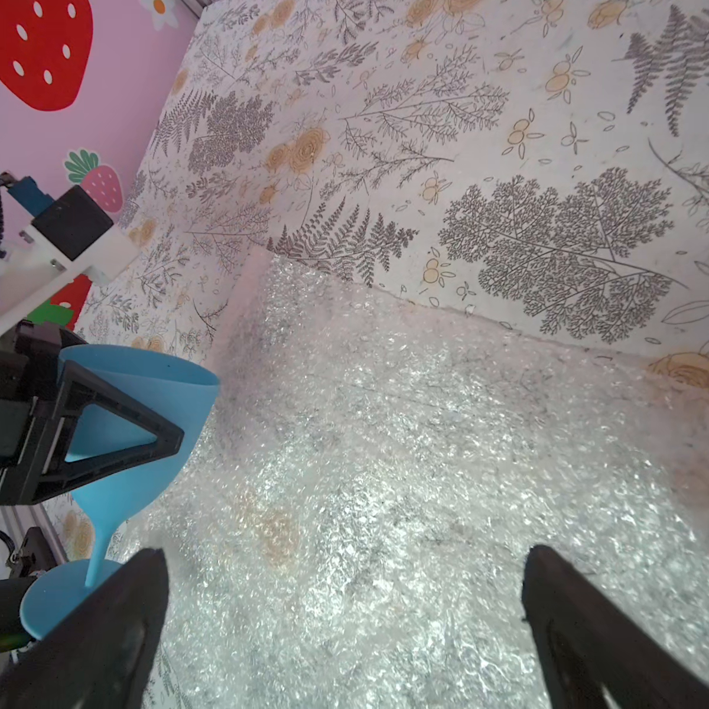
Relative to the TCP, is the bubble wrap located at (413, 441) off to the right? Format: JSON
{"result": true}
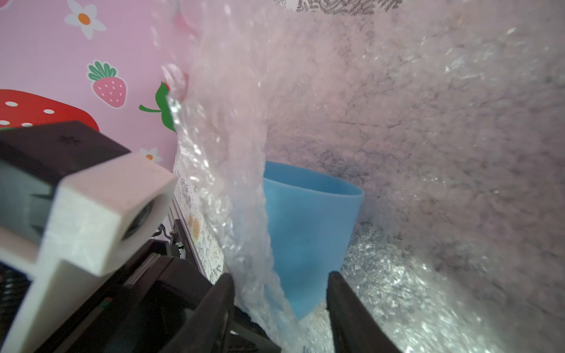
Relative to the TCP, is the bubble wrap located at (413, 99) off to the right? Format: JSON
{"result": true}
